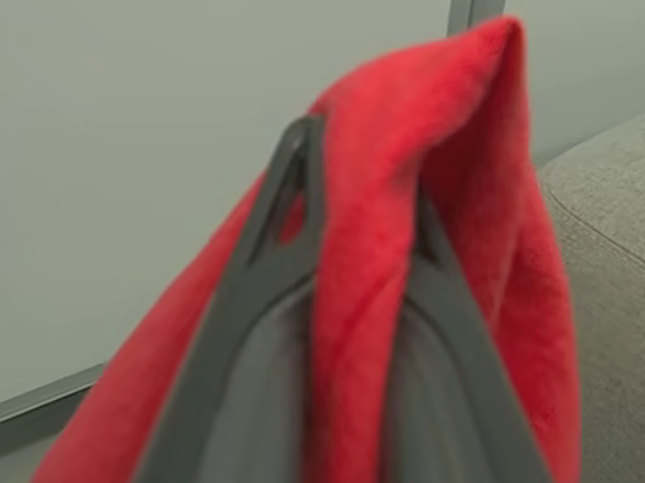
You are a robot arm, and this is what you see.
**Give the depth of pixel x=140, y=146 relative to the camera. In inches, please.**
Around 24.5 inches.

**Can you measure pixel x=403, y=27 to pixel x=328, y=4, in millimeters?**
Around 92 millimeters.

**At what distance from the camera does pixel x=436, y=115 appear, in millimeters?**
Around 89 millimeters.

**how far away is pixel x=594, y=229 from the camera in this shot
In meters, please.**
Around 0.494 meters.

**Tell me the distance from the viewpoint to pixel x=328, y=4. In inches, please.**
Around 25.9 inches.

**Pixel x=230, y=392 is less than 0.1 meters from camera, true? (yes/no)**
Yes.

